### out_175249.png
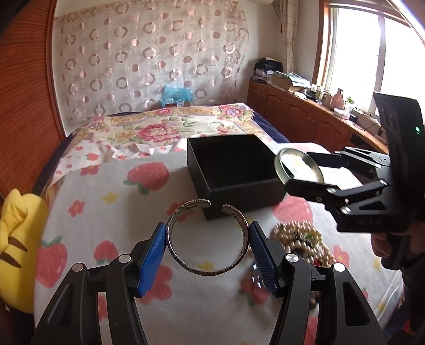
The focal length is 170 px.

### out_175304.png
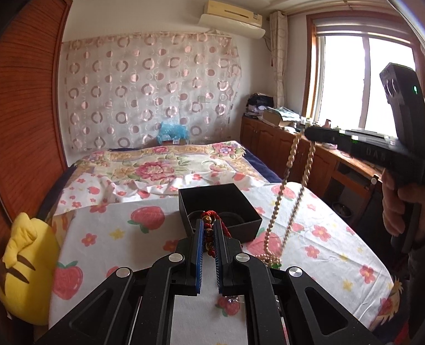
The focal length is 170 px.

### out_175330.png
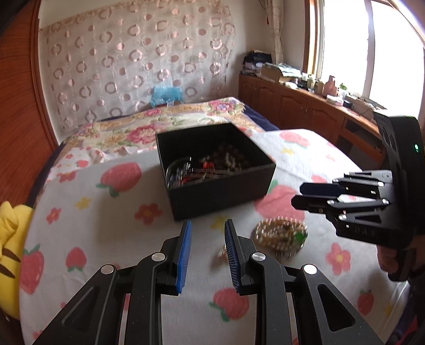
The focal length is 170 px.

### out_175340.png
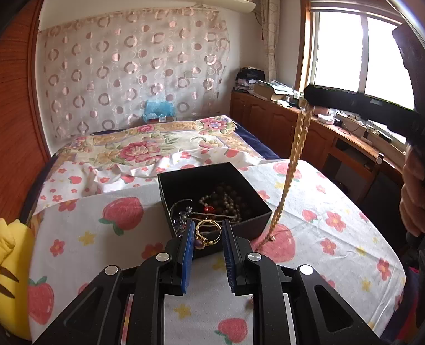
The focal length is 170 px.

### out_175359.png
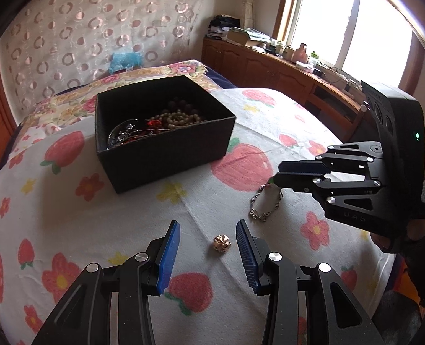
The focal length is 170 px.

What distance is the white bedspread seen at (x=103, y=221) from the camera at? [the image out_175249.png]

20.0 cm.

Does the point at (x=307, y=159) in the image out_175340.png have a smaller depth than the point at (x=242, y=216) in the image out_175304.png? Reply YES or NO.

NO.

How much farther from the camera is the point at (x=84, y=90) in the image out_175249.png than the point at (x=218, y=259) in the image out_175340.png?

118.6 cm.

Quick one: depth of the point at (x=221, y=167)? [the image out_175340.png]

29.5 cm.

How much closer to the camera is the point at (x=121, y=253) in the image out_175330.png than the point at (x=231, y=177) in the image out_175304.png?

82.4 cm.

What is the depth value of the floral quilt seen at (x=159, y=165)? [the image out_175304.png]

119.3 cm.

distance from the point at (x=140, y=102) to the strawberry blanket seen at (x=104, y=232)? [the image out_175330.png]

199.0 cm.

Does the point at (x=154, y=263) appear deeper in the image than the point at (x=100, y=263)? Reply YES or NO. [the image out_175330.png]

NO.

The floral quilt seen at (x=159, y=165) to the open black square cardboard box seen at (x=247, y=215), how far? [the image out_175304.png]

98.6 cm.

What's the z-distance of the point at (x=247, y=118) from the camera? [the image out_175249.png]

129.6 cm.

